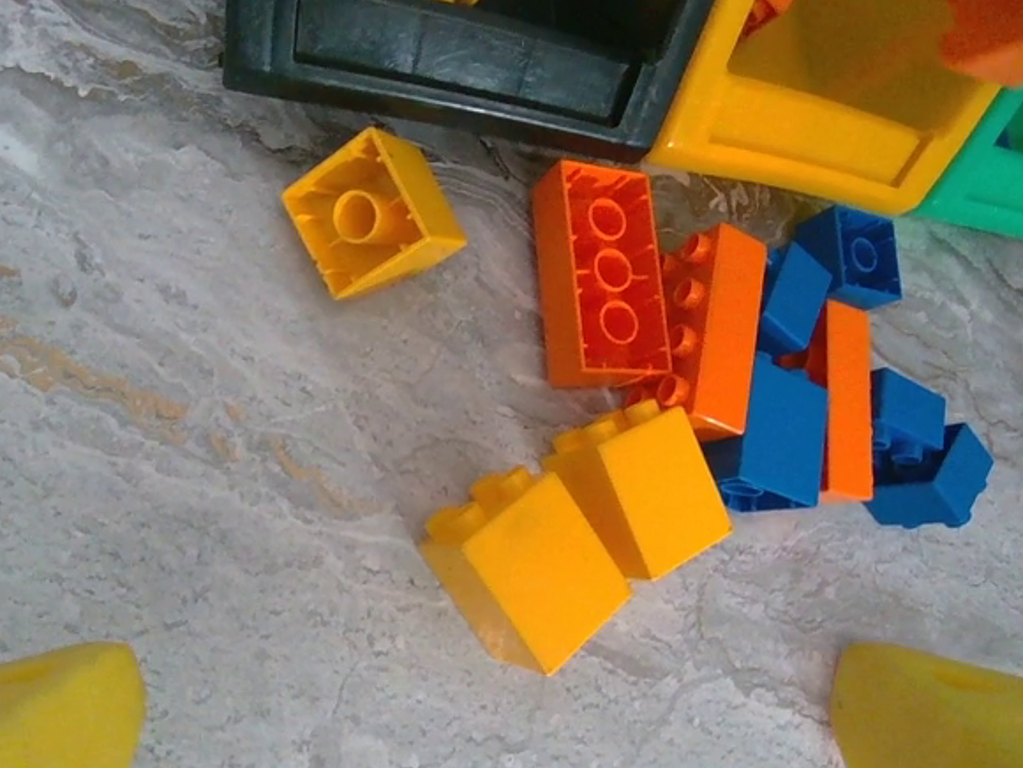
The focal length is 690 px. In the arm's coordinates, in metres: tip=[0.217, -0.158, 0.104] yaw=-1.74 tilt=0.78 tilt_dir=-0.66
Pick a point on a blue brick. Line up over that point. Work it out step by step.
Blue brick: at (849, 240)
Where the gripper would land: (334, 636)
Offset right in the image ~ 0.178 m
Offset up in the image ~ 0.135 m
Image right, in the arm's axes = (cos(yaw), sin(yaw)) = (cos(-1.74), sin(-1.74)) = (-0.168, -0.986)
Image up, in the arm's axes = (-sin(yaw), cos(yaw)) = (0.986, -0.168)
Move = offset right * image right + offset up * image up = 0.178 * (-0.168, -0.986) + 0.135 * (0.986, -0.168) = (0.103, -0.198) m
Target = tip + move = (0.217, -0.158) + (0.103, -0.198) = (0.320, -0.356) m
Distance to move = sqrt(0.103**2 + (-0.198)**2) = 0.223 m
Lined up to begin with (within 0.02 m)? 0.223 >= 0.02, so no
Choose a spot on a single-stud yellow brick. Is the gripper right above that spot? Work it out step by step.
Single-stud yellow brick: at (515, 555)
Where the gripper would land: (334, 636)
Offset right in the image ~ 0.036 m
Offset up in the image ~ 0.020 m
Image right, in the arm's axes = (cos(yaw), sin(yaw)) = (cos(-1.74), sin(-1.74)) = (-0.168, -0.986)
Image up, in the arm's axes = (-sin(yaw), cos(yaw)) = (0.986, -0.168)
Move = offset right * image right + offset up * image up = 0.036 * (-0.168, -0.986) + 0.020 * (0.986, -0.168) = (0.014, -0.039) m
Target = tip + move = (0.217, -0.158) + (0.014, -0.039) = (0.231, -0.197) m
Distance to move = sqrt(0.014**2 + (-0.039)**2) = 0.041 m
Lined up (within 0.02 m)? 0.041 >= 0.02, so no
